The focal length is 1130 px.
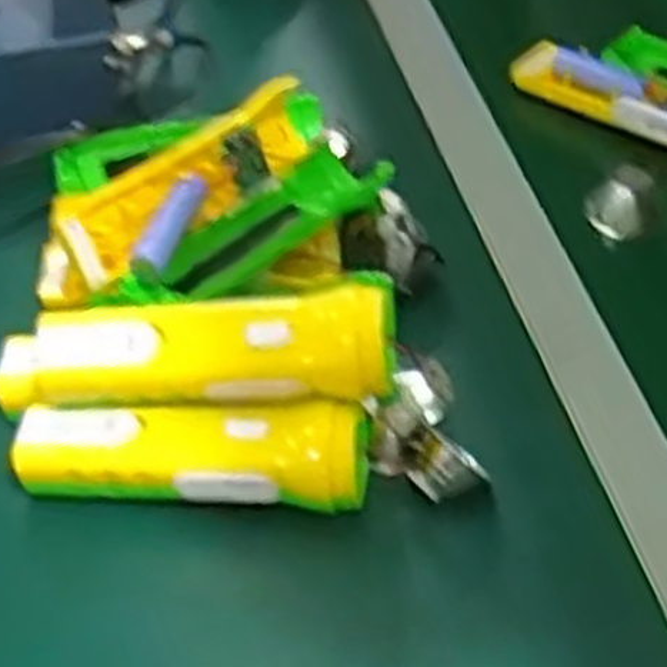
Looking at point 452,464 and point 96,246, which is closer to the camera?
point 452,464

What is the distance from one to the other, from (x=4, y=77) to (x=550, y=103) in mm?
356

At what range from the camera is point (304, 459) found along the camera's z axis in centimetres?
51.9

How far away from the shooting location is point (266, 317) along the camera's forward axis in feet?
1.691

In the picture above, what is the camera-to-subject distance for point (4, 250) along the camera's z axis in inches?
26.38

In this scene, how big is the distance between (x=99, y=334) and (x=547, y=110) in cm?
40.7

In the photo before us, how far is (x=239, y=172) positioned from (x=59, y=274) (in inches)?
4.60

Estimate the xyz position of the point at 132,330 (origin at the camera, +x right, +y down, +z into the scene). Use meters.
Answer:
(-0.092, 0.000, 0.521)

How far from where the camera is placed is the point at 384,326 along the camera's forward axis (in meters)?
0.516

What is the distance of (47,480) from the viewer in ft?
1.776

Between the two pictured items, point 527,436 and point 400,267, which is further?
point 400,267

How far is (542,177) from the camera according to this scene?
0.870m

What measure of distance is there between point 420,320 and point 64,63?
10.89 inches

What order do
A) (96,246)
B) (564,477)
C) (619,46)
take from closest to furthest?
(564,477), (96,246), (619,46)

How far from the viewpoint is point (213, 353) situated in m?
0.514

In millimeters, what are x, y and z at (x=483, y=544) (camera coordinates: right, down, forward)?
(70, 99, 520)

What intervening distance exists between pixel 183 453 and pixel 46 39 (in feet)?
1.027

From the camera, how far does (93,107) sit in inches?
28.68

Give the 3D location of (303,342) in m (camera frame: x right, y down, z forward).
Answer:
(-0.013, 0.005, 0.508)

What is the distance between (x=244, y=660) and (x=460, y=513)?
0.122 meters

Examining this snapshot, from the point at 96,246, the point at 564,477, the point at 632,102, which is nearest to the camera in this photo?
the point at 564,477

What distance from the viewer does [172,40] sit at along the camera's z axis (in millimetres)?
738

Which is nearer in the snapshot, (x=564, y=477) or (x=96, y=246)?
(x=564, y=477)
